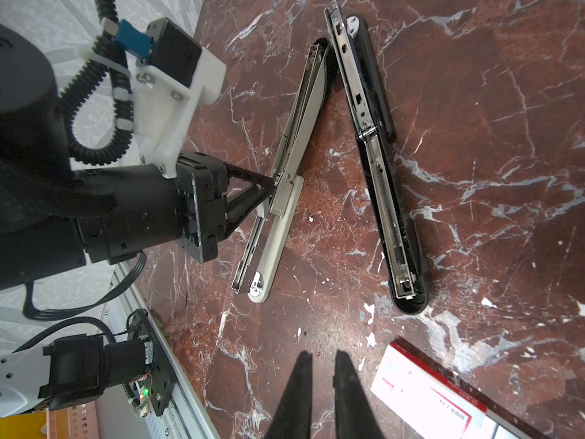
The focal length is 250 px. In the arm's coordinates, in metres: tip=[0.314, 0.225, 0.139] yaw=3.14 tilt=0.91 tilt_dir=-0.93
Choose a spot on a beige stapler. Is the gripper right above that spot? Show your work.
Beige stapler: pixel (289, 205)
Where the gripper would land: (418, 318)
Error right in the picture ~ -0.130 m
Error up in the picture ~ 0.108 m
Picture right, in the arm's axes = (cos(yaw), sin(yaw)) = (cos(3.14), sin(3.14)) = (-1.000, 0.002)
Picture up, in the arm's axes = (-sin(yaw), cos(yaw)) = (-0.002, -1.000)
Move = error right * picture right + error up * picture up = -0.130 * (-1.000, 0.002) + 0.108 * (-0.002, -1.000) = (0.130, -0.108) m
New position = tip + move = (0.314, 0.225) + (0.130, -0.108) = (0.444, 0.117) m
Length of the move = sqrt(0.130**2 + (-0.108)**2) = 0.169 m
Lined up (within 0.02 m)? 0.169 >= 0.02, so no
